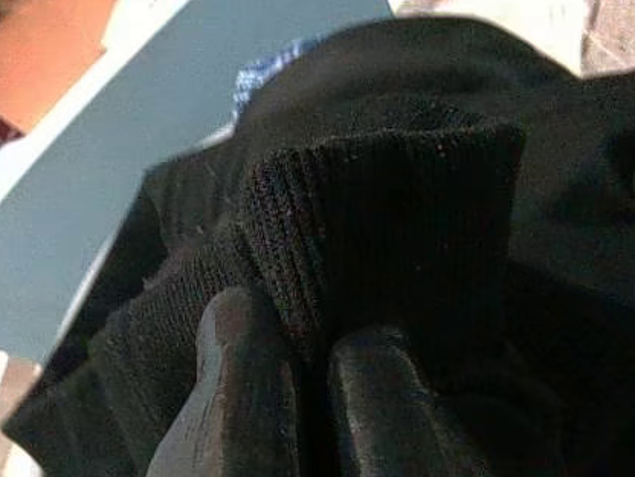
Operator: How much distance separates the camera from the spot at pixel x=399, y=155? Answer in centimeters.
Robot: The spot at pixel x=399, y=155 sits about 9.6 cm away.
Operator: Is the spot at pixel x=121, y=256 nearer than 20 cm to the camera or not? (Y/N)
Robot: N
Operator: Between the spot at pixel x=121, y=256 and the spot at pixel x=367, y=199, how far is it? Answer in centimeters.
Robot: roughly 23.9 cm
